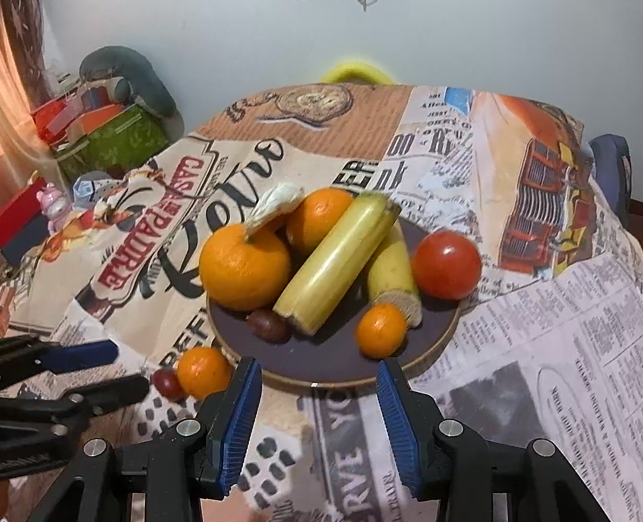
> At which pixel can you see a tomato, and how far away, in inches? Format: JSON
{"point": [446, 263], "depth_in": 8}
